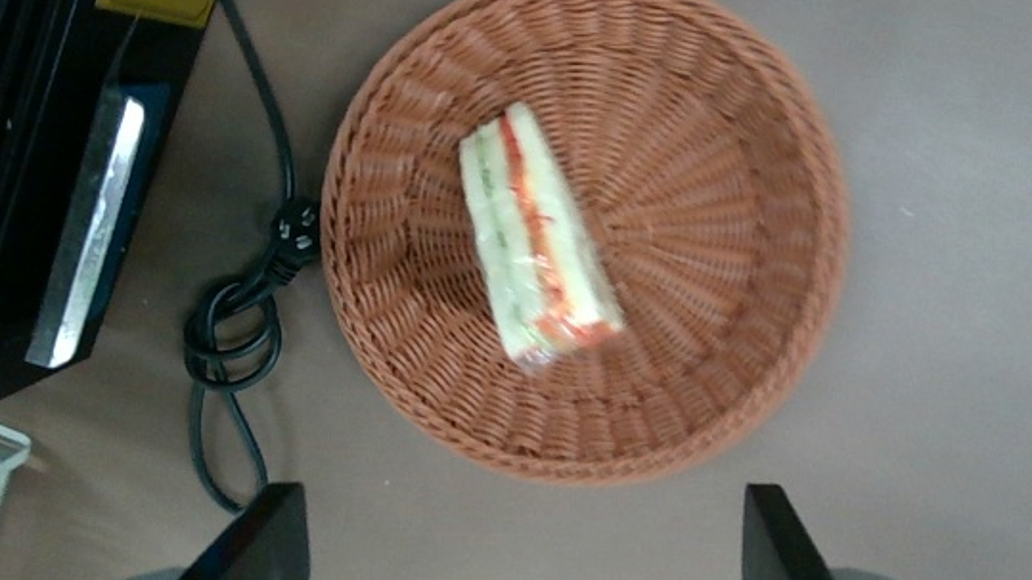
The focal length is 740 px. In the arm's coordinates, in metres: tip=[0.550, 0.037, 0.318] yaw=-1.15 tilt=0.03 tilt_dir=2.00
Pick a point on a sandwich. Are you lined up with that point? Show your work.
Sandwich: pixel (535, 257)
Where the gripper would land: (572, 301)
Error right in the image ~ -0.020 m
Error up in the image ~ 0.018 m
Image right, in the arm's axes = (cos(yaw), sin(yaw)) = (cos(-1.15), sin(-1.15)) = (0.408, -0.913)
Image up, in the arm's axes = (-sin(yaw), cos(yaw)) = (0.913, 0.408)
Move = error right * image right + error up * image up = -0.020 * (0.408, -0.913) + 0.018 * (0.913, 0.408) = (0.008, 0.026) m
Target = tip + move = (0.550, 0.037) + (0.008, 0.026) = (0.558, 0.063) m
Distance to move = sqrt(0.008**2 + 0.026**2) = 0.027 m
Lined up (within 0.02 m)? 0.027 >= 0.02, so no
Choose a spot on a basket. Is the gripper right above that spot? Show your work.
Basket: pixel (736, 171)
Where the gripper would land: (572, 301)
Error right in the image ~ 0.093 m
Error up in the image ~ 0.055 m
Image right, in the arm's axes = (cos(yaw), sin(yaw)) = (cos(-1.15), sin(-1.15)) = (0.408, -0.913)
Image up, in the arm's axes = (-sin(yaw), cos(yaw)) = (0.913, 0.408)
Move = error right * image right + error up * image up = 0.093 * (0.408, -0.913) + 0.055 * (0.913, 0.408) = (0.088, -0.062) m
Target = tip + move = (0.550, 0.037) + (0.088, -0.062) = (0.638, -0.025) m
Distance to move = sqrt(0.088**2 + (-0.062)**2) = 0.108 m
Lined up (within 0.02 m)? 0.108 >= 0.02, so no
